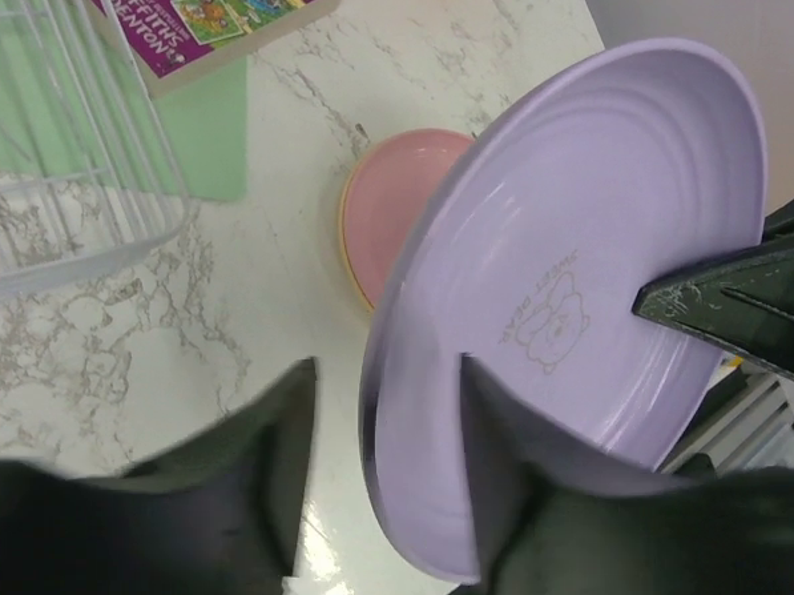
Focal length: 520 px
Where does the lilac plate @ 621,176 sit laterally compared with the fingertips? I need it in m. 0.086 m to the right
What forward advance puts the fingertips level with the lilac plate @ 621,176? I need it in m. 0.076 m
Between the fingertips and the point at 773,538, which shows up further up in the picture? the fingertips
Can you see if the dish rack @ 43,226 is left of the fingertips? yes
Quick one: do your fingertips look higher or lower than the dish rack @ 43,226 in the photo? lower
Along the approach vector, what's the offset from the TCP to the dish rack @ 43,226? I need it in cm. 16.7 cm
